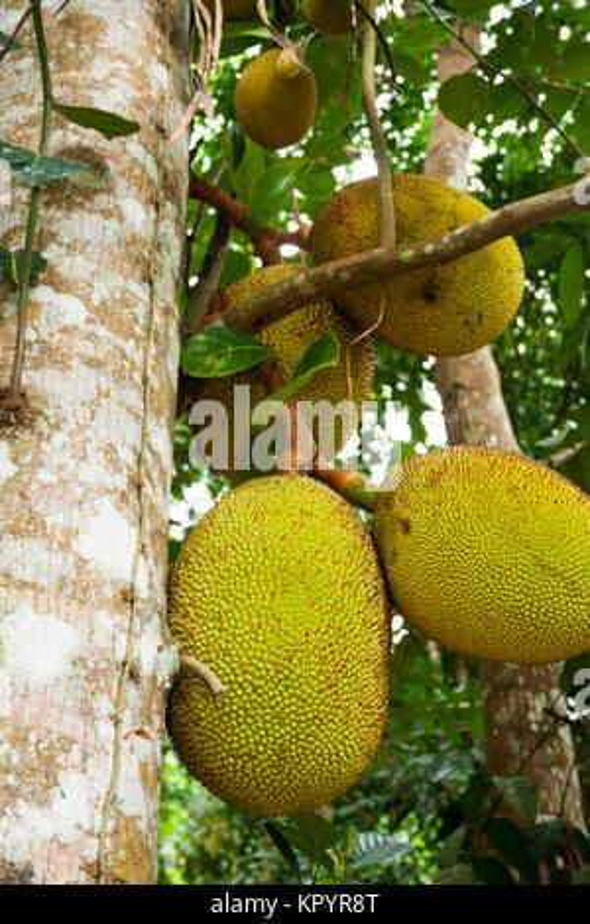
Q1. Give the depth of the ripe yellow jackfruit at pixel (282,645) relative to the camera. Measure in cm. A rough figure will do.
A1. 150cm.

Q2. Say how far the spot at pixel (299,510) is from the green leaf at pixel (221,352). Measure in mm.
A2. 215mm.

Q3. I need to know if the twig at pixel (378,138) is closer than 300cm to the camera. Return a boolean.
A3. True

